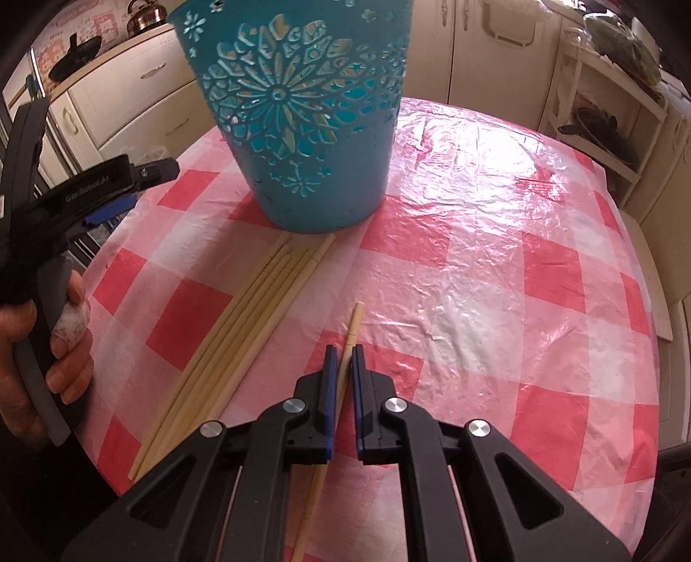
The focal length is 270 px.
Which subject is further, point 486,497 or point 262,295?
point 262,295

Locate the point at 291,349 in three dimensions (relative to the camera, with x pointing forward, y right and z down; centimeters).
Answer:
(13.4, -2.9, 3.2)

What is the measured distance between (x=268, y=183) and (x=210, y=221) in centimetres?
8.2

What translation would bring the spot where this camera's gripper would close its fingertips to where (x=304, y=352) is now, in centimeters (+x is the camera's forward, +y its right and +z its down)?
(0.4, -2.3, -0.4)

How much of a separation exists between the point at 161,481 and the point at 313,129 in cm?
14.2

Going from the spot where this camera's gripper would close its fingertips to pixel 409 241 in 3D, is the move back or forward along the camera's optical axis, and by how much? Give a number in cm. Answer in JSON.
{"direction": "forward", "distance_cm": 3.7}

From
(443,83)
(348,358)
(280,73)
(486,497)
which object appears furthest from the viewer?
(443,83)

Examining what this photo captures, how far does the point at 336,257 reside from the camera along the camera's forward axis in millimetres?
163

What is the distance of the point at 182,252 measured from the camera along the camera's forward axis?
0.176 metres

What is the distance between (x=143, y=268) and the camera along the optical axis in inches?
6.72

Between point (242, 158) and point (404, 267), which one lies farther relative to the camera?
point (404, 267)

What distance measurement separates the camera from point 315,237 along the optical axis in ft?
0.567

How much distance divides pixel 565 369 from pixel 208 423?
176mm

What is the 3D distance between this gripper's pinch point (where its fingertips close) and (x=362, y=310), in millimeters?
30

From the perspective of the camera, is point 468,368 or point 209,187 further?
point 209,187

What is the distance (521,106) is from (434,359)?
105.2 centimetres

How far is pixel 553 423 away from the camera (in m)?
0.096

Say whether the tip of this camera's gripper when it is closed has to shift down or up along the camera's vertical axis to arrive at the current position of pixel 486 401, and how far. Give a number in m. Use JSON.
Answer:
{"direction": "down", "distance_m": 0.020}

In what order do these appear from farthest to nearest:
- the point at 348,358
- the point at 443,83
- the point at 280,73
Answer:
the point at 443,83 → the point at 348,358 → the point at 280,73

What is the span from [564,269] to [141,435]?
11.93 inches

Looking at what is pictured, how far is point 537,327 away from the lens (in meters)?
0.128

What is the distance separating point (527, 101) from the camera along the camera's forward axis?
1.983 ft

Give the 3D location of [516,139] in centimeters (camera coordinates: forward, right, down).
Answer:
(23.1, 20.2, -17.8)

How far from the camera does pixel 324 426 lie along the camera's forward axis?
0.243 feet

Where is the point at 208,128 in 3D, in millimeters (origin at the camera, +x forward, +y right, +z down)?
(1064, -722, -842)

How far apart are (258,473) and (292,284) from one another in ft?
0.378

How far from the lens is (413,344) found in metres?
0.131
